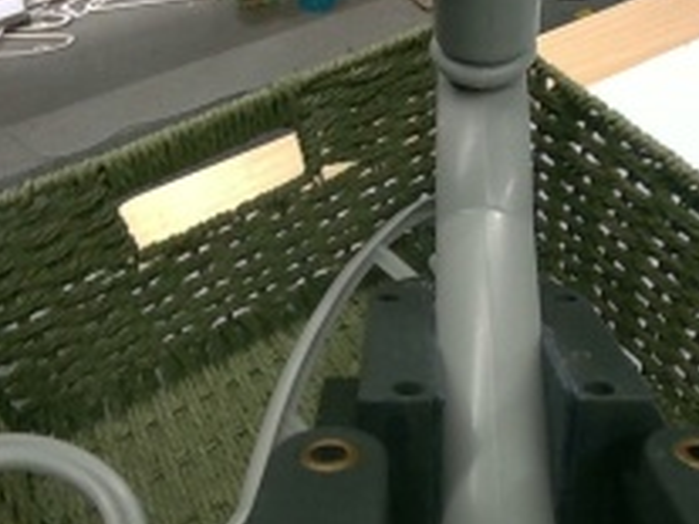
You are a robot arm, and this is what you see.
> Is the spot at (143, 103) nearer the camera than the spot at (680, 390), or is it the reverse?
a) the spot at (143, 103) b) the spot at (680, 390)
b) the spot at (680, 390)
> What's the distance to the spot at (636, 231) from the camera position?
a) 26.8 cm b) 39.1 cm
a) 26.8 cm
> Could you estimate how far the spot at (18, 238) is from the camera?
a) 14.0 cm b) 20.0 cm c) 28.5 cm
c) 28.5 cm
